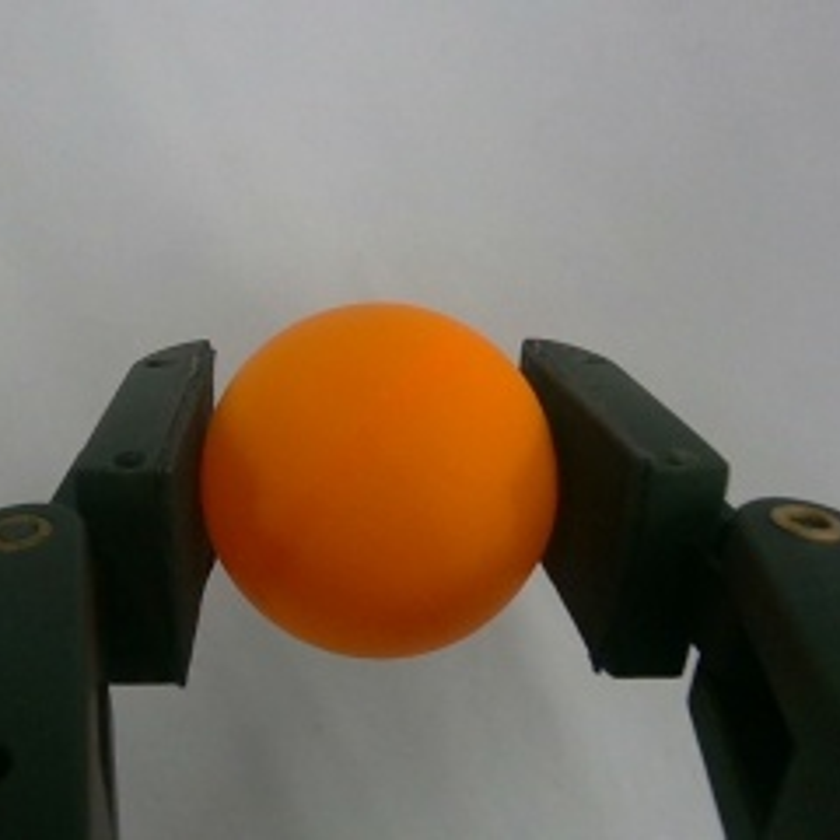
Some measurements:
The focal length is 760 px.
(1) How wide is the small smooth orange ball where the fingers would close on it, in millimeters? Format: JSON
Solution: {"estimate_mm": 42}
